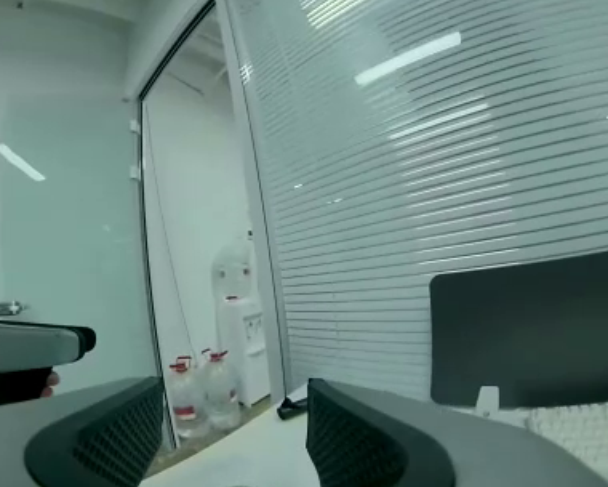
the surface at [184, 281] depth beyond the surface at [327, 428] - 1495 mm.
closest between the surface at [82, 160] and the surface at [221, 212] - The surface at [82, 160].
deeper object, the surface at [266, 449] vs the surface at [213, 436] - The surface at [213, 436].
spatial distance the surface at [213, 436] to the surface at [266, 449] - 1352 mm.
